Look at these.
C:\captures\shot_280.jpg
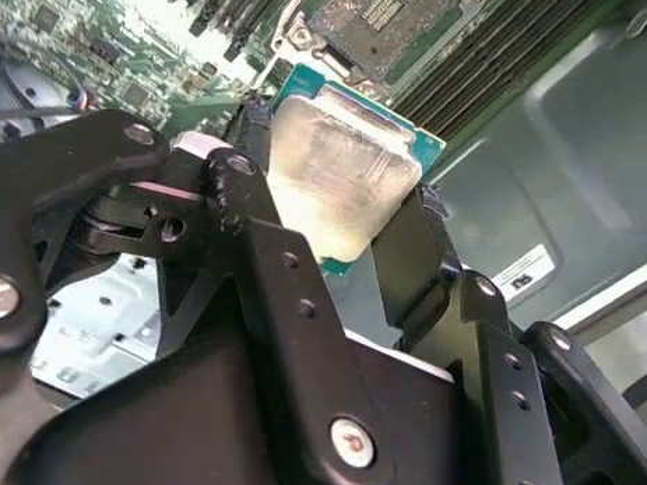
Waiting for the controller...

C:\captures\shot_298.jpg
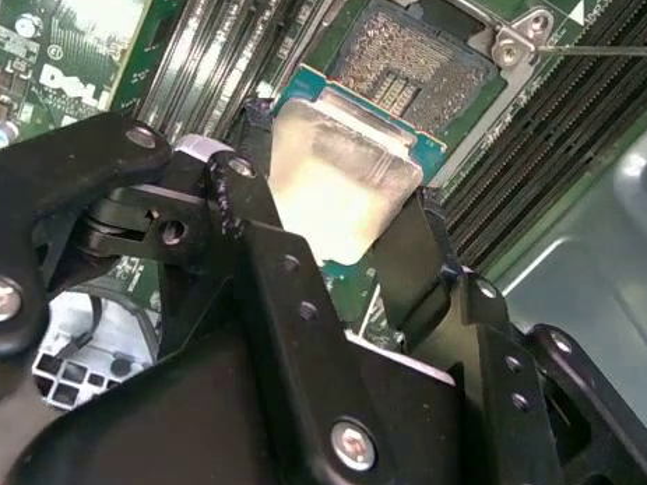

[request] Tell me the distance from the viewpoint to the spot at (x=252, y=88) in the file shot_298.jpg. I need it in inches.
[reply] 7.5 inches.
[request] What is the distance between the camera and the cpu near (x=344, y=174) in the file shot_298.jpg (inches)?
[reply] The cpu near (x=344, y=174) in the file shot_298.jpg sits about 5.7 inches away.
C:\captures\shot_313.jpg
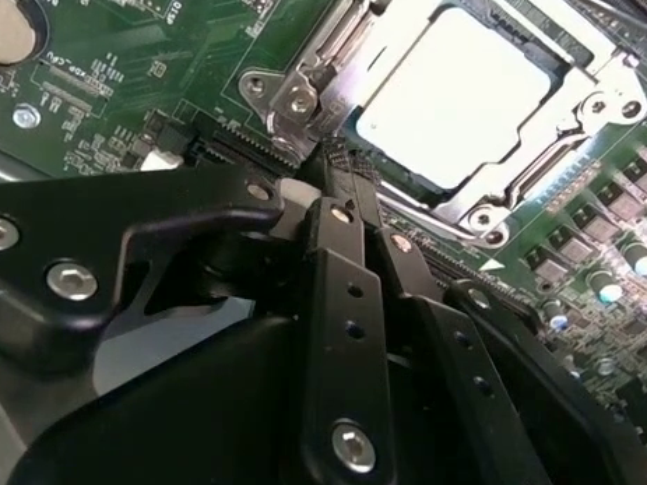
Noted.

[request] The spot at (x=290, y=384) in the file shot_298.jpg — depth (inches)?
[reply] Maybe 2.6 inches.
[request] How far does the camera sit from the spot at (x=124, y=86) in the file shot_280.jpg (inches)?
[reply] Looks like 11.7 inches.
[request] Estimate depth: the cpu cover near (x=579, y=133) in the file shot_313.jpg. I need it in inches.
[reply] I'd say 6.3 inches.
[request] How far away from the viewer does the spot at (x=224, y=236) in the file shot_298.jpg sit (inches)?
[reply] 3.8 inches or so.
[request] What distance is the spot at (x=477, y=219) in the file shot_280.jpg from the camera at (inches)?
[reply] 11.2 inches, roughly.
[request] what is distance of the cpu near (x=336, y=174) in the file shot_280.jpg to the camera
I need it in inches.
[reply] 5.7 inches or so.
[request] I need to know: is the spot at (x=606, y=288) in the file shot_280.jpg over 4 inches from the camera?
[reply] yes
